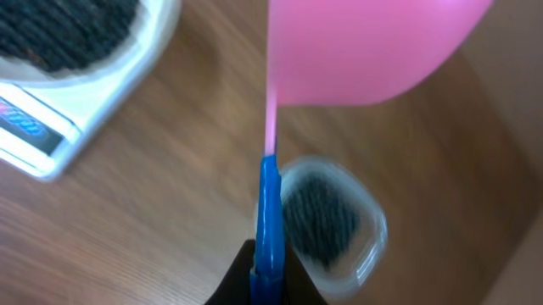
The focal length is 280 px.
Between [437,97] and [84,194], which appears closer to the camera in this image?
[84,194]

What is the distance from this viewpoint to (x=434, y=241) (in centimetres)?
47.4

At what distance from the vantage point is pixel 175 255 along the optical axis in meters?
0.32

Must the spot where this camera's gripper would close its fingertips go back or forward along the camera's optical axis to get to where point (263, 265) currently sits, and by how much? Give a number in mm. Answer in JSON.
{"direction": "back", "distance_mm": 27}

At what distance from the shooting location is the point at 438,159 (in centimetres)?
44.6

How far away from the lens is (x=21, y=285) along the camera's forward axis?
27.2cm

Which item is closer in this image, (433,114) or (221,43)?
(221,43)

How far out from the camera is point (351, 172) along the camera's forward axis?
39.1 centimetres

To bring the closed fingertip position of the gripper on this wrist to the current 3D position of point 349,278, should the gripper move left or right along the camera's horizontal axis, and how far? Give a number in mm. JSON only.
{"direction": "right", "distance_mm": 97}

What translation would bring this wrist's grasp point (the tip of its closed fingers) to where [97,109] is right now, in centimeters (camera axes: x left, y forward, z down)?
(15.9, 16.0, -7.4)

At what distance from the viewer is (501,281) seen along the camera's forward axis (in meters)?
0.56

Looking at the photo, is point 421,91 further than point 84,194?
Yes

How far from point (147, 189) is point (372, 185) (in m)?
0.31

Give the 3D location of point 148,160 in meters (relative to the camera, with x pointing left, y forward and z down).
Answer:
(0.129, 0.296, 0.009)

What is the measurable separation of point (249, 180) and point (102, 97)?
7.06 inches

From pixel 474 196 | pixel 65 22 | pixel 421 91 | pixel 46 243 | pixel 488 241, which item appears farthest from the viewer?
pixel 488 241

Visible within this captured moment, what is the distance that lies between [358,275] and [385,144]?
189 millimetres

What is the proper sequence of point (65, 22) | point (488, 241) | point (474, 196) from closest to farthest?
1. point (65, 22)
2. point (474, 196)
3. point (488, 241)

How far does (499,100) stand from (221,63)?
0.47 metres

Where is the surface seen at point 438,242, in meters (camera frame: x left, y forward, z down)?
(-0.297, 0.478, 0.159)

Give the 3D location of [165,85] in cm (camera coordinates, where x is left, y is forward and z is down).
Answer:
(11.0, 29.0, -7.1)

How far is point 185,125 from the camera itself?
0.30 meters

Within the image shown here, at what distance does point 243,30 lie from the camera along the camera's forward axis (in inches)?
12.19

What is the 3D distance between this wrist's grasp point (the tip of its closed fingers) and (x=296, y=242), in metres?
0.24

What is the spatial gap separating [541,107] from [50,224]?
2.390ft

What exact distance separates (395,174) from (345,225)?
0.14m

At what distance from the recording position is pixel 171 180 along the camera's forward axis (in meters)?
0.31
